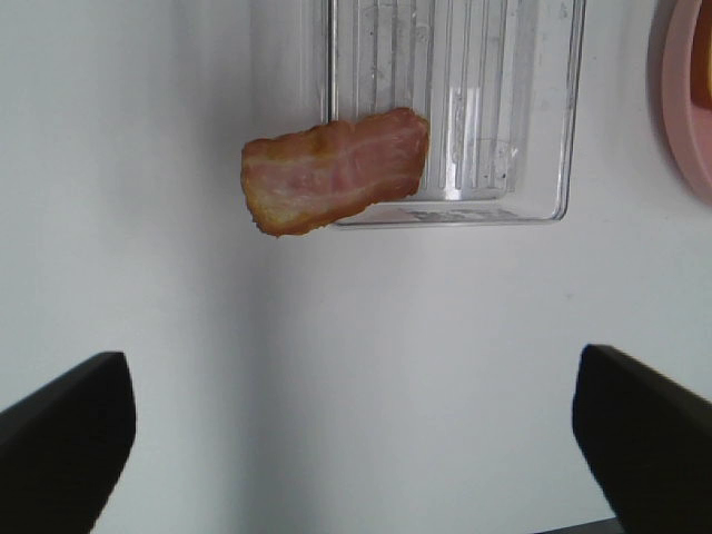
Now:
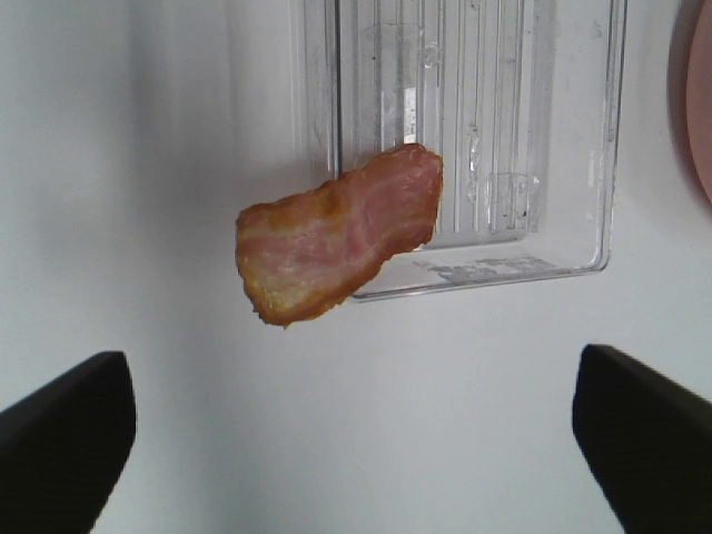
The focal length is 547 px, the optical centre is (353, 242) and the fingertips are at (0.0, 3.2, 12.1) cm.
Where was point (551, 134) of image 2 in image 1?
[530, 106]
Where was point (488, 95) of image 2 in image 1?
[473, 69]
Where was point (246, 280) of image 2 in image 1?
[248, 197]
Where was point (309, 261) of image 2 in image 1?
[300, 188]
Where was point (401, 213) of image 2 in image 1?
[389, 166]
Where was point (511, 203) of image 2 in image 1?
[491, 165]
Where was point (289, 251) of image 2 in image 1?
[283, 178]
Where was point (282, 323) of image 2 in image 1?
[275, 234]
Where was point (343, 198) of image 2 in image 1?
[330, 141]
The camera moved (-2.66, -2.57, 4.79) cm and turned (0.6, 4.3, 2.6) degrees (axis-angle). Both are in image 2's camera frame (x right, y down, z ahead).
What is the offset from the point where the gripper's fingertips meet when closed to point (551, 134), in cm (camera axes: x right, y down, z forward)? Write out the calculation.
In image 1: (530, 106)
Lens distortion: small
Corrected for the turn = (530, 106) rotated by (-0.6, -4.3, -2.6) degrees = (479, 108)
Shift in x = 479 − 551 = -72 px
Pixels from centre = 479 − 353 = 126 px
Depth = (focal length × move right − pixels from centre × move ahead) / shift = (547 × (-2.66) − 126 × 4.79) / (-72) = (-1455.02 − 603.54) / (-72) = -2058.56 / (-72) = 28.6 cm
Right of the camera ≈ 10.2 cm
Down from the camera ≈ -5.6 cm
From the fingertips = (right, down, depth) − fingertips = (10.2, -5.6, 28.6) − (0.0, 3.2, 12.1) = (10.2, -8.8, 16.5) cm
Between the fingers? no
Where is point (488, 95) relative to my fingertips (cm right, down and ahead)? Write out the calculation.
In image 1: (473, 69)
Lens distortion: small
Corrected for the turn = (473, 69) rotated by (-0.6, -4.3, -2.6) degrees = (423, 73)
Shift in x = 423 − 488 = -65 px
Pixels from centre = 423 − 353 = 70 px
Depth = (focal length × move right − pixels from centre × move ahead) / shift = (547 × (-2.66) − 70 × 4.79) / (-65) = (-1455.02 − 335.3) / (-65) = -1790.32 / (-65) = 27.5 cm
Right of the camera = (x − centre x) × depth / focal length = (488 − 353) × 27.5 / 547 = 6.8 cm
Down from the camera = (y − centre y) × depth / focal length = (95 − 242) × 27.5 / 547 = -7.4 cm
From the fingertips = (right, down, depth) − fingertips = (6.8, -7.4, 27.5) − (0.0, 3.2, 12.1) = (6.8, -10.6, 15.4) cm
Between the fingers? no
